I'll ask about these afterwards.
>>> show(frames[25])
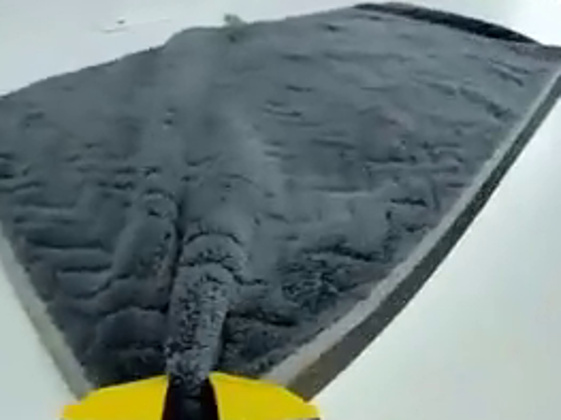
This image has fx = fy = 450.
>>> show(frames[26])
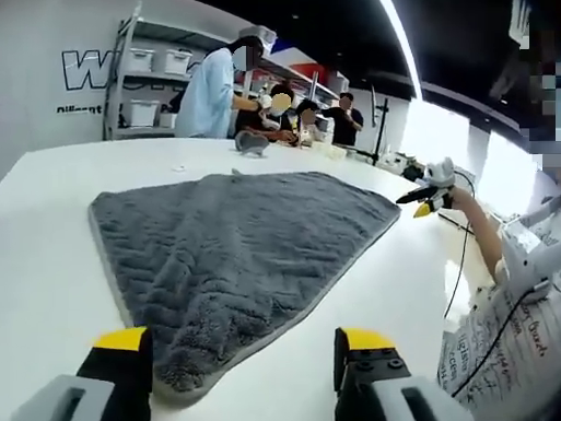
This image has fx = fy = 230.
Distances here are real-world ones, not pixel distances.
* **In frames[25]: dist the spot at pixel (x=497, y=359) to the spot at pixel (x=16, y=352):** 18.8cm.
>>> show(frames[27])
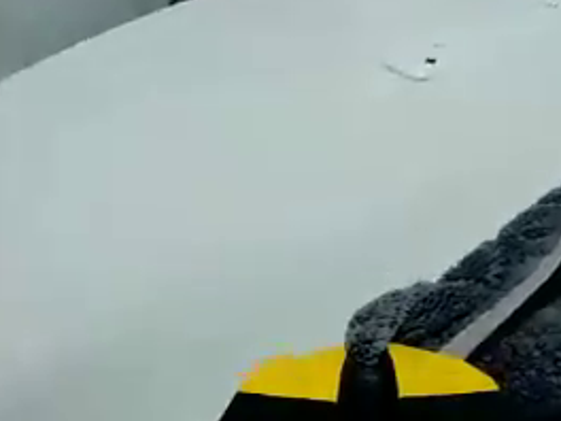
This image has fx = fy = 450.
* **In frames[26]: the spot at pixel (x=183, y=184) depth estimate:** 37.3cm.
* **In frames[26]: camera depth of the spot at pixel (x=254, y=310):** 14.9cm.
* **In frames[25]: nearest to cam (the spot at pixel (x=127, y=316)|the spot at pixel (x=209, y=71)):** The spot at pixel (x=127, y=316).
